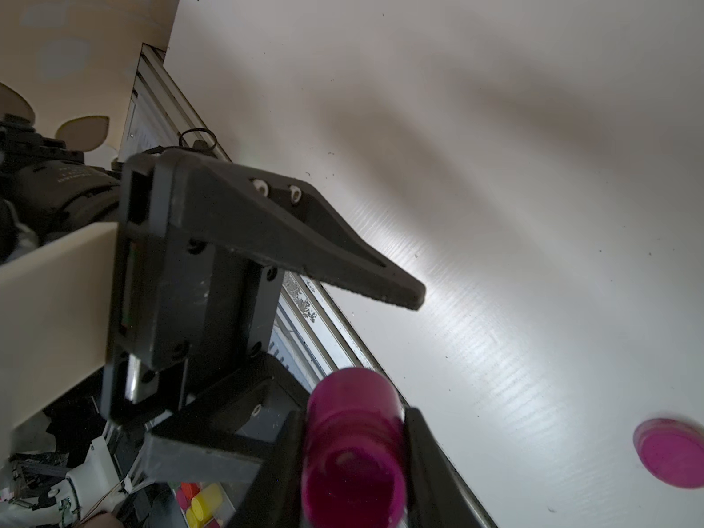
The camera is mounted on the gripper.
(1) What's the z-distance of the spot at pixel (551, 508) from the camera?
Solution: I'd say 22.4 cm.
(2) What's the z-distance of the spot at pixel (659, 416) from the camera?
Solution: I'd say 18.6 cm.
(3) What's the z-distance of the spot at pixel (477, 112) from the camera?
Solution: I'd say 21.7 cm.
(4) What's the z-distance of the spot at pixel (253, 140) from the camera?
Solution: I'd say 34.2 cm.
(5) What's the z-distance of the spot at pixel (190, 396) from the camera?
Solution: I'd say 13.1 cm.
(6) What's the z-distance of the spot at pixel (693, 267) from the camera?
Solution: I'd say 17.0 cm.
